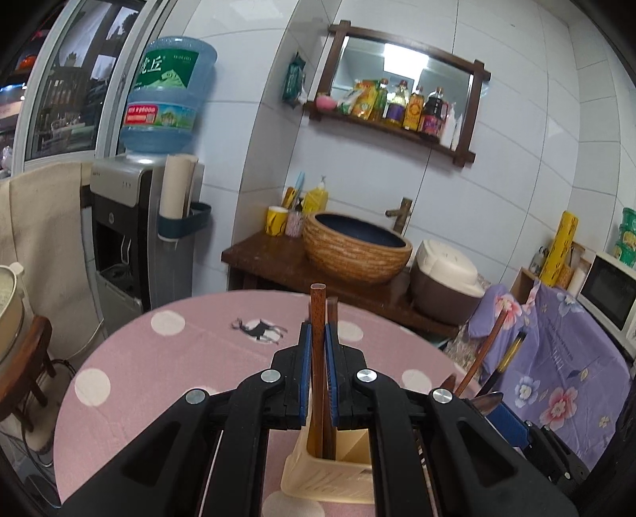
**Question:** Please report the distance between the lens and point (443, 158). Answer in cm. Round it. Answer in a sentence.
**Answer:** The z-distance from the camera to point (443, 158) is 89 centimeters.

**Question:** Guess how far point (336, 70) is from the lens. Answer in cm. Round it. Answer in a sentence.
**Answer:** In this image, the depth of point (336, 70) is roughly 84 centimeters.

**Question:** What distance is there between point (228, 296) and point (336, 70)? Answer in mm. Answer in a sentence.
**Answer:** Point (228, 296) and point (336, 70) sit about 1050 millimeters from each other.

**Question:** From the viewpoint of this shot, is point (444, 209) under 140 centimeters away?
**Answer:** Yes.

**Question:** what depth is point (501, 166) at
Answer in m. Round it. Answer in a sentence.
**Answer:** The depth of point (501, 166) is 0.82 meters.

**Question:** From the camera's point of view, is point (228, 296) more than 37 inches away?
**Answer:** No.

